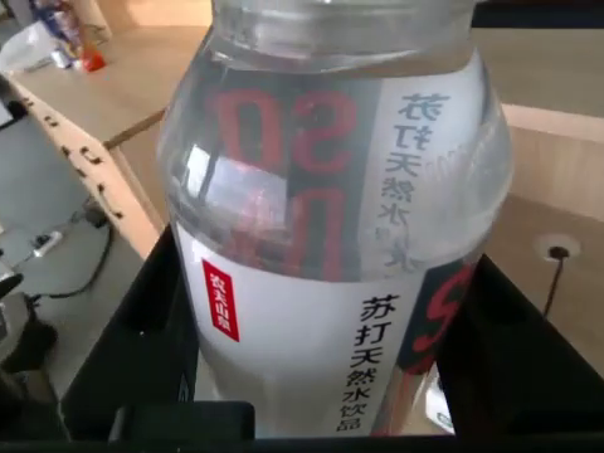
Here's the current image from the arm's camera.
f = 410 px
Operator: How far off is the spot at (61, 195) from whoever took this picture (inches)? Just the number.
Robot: 101.2
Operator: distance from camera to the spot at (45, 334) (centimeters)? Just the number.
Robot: 168.7
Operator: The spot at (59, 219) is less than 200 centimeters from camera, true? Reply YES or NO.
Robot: NO
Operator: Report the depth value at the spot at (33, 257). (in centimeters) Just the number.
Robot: 215.9
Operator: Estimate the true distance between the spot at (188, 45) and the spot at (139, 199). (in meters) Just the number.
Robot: 0.480
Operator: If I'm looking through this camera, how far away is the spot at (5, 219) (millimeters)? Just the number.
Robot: 2561
